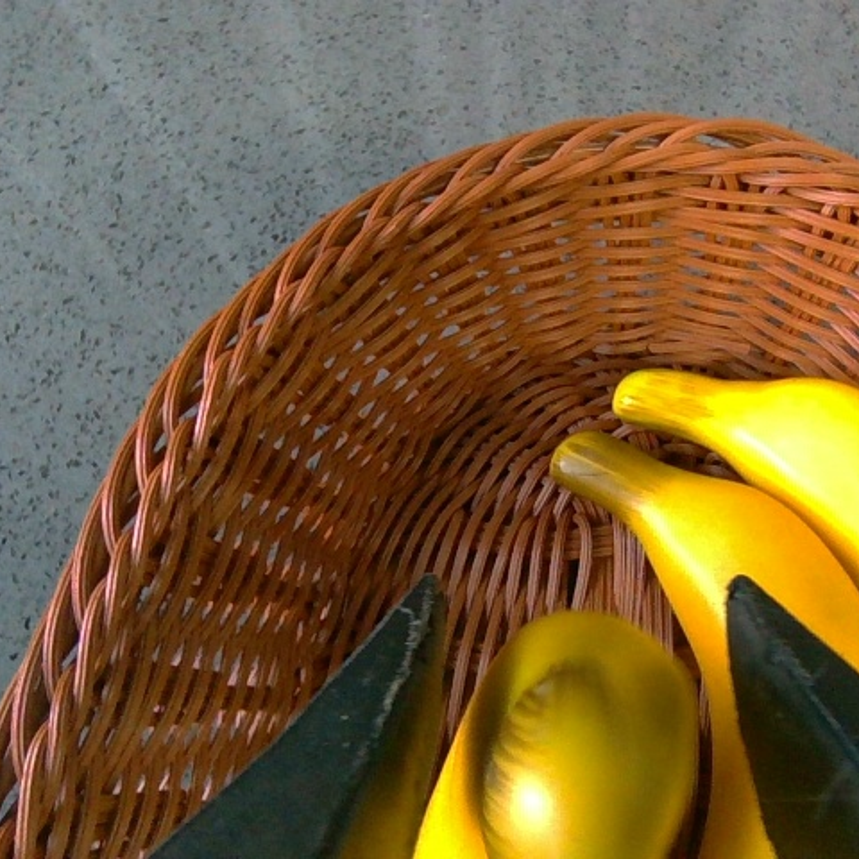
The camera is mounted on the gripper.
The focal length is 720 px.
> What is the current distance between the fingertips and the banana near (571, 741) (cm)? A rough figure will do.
I'd put it at 2 cm.
